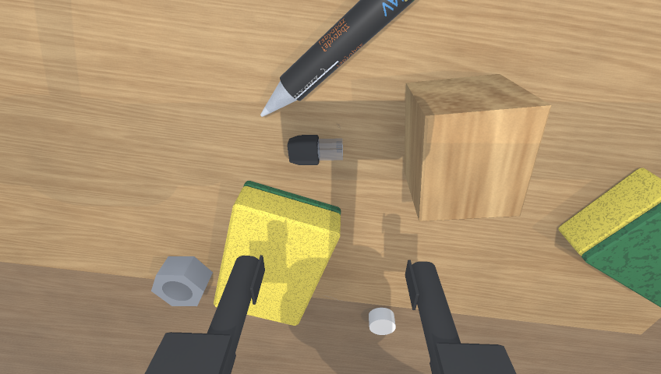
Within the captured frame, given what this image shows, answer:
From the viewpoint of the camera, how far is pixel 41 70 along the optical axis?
181mm

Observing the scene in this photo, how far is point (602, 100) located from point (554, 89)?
0.094ft

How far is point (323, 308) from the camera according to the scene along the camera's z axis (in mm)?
292

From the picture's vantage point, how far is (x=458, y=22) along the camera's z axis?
158 millimetres

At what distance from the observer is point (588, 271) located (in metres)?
0.249

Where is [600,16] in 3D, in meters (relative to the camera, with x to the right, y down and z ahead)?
(0.133, -0.084, 0.154)

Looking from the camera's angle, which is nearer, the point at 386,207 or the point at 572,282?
the point at 386,207

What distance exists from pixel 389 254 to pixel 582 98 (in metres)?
0.158

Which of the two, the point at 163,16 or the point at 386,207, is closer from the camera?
the point at 163,16

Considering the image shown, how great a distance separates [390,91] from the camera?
179 mm

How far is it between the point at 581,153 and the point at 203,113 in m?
0.234

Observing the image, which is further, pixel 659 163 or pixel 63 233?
pixel 63 233

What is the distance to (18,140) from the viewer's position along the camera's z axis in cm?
20.8

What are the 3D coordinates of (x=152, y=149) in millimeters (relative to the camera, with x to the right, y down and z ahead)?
(-117, -25, 206)

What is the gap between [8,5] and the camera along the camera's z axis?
0.163 meters

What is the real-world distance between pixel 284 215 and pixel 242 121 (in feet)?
0.208

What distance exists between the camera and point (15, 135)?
20.6cm

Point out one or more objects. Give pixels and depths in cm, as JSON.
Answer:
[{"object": "plug", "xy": [313, 149], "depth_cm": 18.6}, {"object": "block", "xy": [471, 146], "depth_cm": 13.6}, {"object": "cap", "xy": [382, 321], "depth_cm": 27.8}, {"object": "sponge", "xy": [284, 246], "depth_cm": 20.8}, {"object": "nut", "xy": [185, 274], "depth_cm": 24.5}, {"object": "marker", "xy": [334, 50], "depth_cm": 15.2}]
